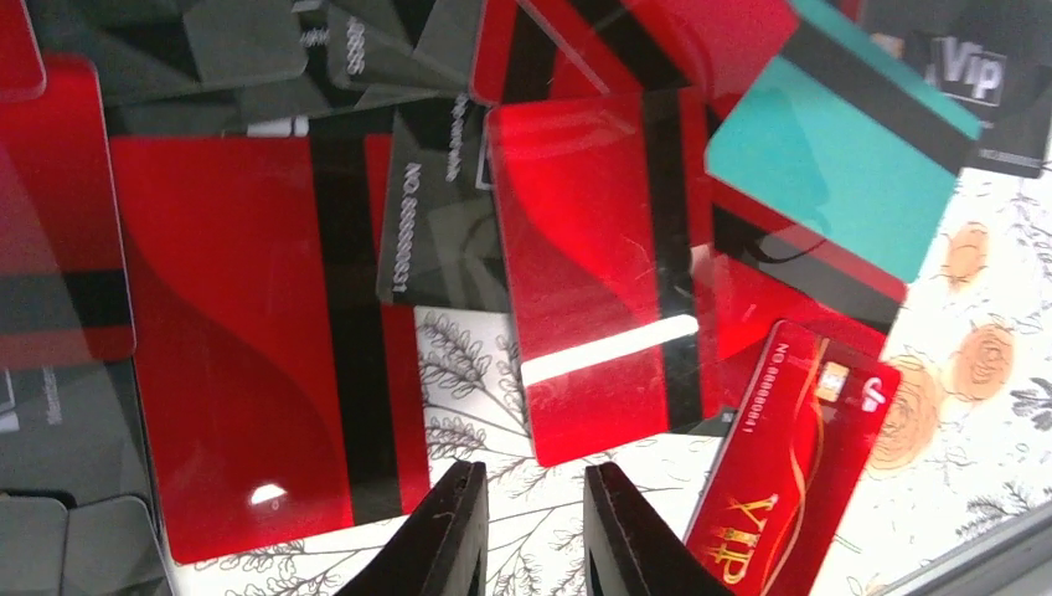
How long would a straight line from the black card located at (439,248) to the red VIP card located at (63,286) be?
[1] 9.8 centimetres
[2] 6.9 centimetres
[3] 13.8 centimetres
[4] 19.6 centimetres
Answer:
2
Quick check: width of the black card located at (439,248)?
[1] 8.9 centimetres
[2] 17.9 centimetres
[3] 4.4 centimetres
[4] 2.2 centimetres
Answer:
4
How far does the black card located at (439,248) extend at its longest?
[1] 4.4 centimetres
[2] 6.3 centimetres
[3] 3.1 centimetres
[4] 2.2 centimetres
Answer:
1
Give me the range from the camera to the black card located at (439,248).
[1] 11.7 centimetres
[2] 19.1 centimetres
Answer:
1
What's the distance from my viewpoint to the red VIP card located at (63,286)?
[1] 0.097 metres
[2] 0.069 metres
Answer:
1
